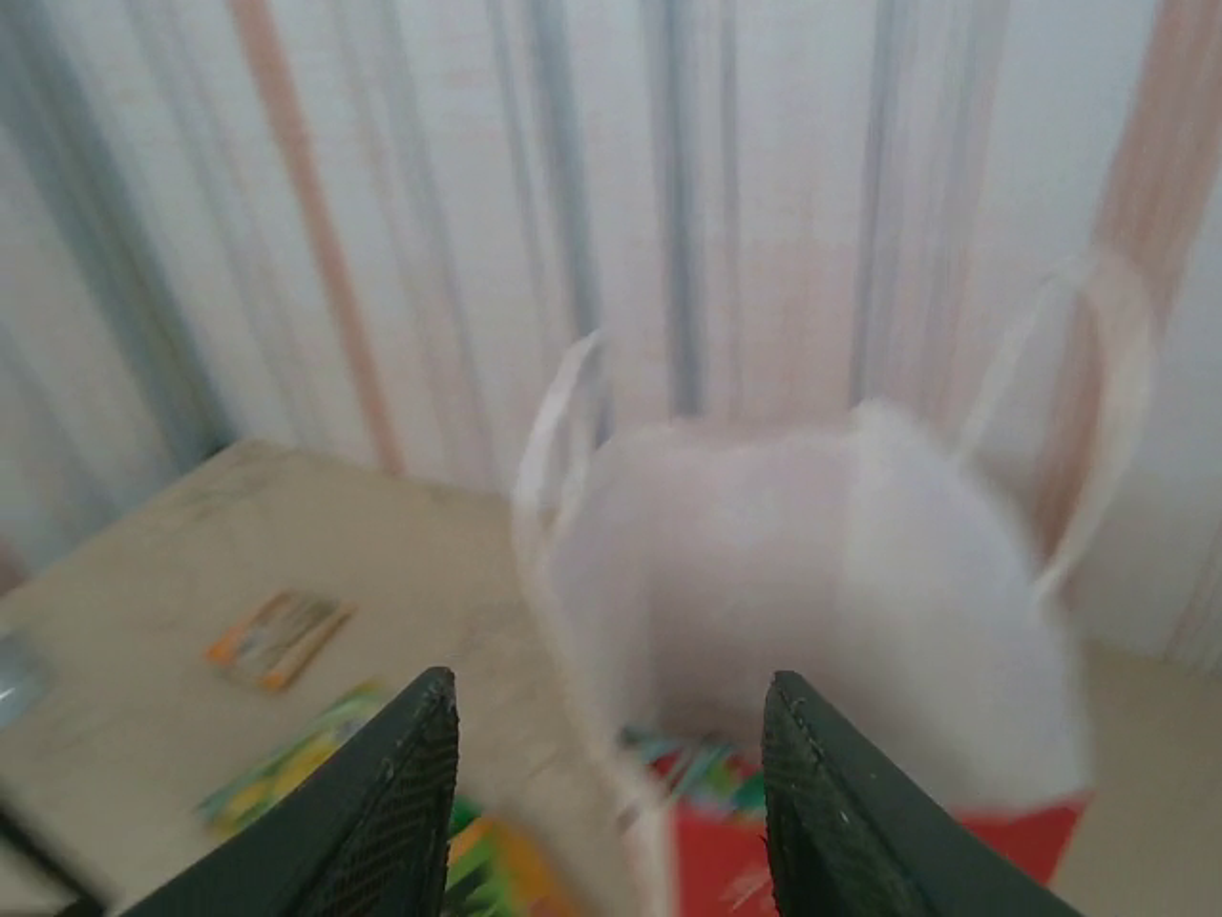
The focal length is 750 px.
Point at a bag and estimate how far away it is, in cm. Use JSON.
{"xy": [707, 558], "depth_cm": 39.5}
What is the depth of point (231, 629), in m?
0.649
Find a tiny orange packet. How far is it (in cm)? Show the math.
Pixel: (264, 648)
Endpoints: (236, 678), (319, 595)
Size in the image = sqrt((319 - 236)^2 + (678 - 595)^2) = 117 px
Physical size ≈ 9.1 cm
Depth = focal length * physical size / size in the image = 750 * 9.1 / 117 = 58.3 cm
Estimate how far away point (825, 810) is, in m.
0.073
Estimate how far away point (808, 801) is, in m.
0.078
